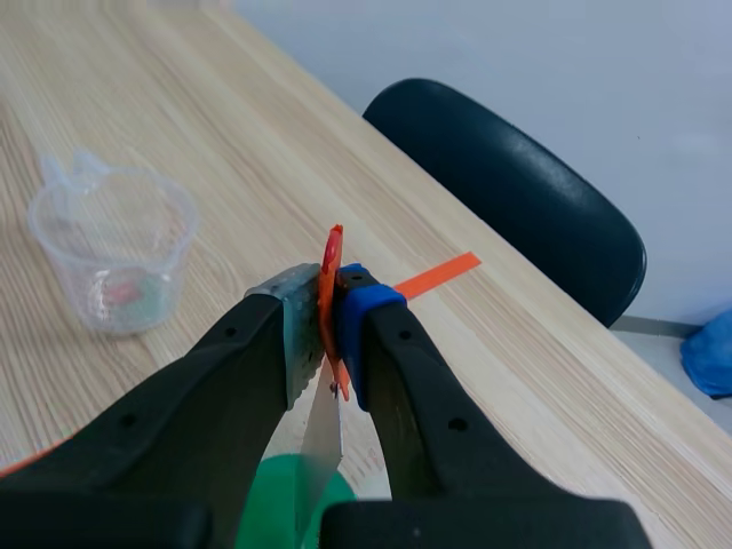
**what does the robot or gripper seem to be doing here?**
picking up or moving a small orange-red item

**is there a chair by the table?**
yes, there's a dark chair at the table's edge.

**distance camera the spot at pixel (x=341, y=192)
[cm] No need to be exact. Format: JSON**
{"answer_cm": 50}

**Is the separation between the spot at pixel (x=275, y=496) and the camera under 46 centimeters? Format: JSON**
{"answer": true}

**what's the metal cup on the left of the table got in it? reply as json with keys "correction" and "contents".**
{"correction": "the cup on the left is clear plastic, not metal", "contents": "something small with red and green in it"}

